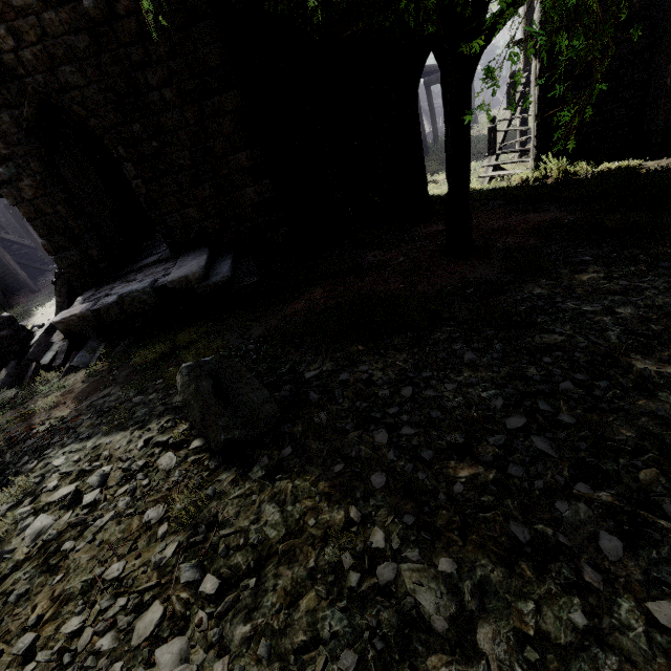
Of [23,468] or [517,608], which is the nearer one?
[517,608]

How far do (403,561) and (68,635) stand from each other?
2.37 m

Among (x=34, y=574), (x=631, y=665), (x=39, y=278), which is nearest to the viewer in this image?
(x=631, y=665)

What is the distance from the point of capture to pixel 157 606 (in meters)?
2.34

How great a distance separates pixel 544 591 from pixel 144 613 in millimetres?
2602

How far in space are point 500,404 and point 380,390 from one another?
4.03 ft

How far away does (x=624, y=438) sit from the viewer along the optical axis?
2.60 m

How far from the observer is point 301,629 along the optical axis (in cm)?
203

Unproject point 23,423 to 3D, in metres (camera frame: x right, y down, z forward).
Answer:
(-5.11, 1.43, 5.50)

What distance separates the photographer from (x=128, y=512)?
10.3ft

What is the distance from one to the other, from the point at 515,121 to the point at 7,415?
32.7m

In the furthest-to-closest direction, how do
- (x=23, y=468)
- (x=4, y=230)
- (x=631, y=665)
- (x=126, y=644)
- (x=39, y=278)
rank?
(x=39, y=278) > (x=4, y=230) > (x=23, y=468) > (x=126, y=644) > (x=631, y=665)

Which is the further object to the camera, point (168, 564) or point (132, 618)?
point (168, 564)

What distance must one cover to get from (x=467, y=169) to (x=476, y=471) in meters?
5.17

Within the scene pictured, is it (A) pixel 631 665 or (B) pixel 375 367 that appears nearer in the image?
(A) pixel 631 665

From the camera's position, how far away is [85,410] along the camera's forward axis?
5277 millimetres

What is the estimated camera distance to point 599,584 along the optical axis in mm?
1872

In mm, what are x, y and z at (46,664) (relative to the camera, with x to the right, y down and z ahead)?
(-1902, 2164, 2209)

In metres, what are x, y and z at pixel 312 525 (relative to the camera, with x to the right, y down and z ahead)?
(-0.17, 1.46, 2.58)

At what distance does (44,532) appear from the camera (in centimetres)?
323

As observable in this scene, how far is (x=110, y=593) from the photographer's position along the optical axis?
8.26ft

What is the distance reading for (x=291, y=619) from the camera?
6.86ft

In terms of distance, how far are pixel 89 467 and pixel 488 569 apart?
423 cm
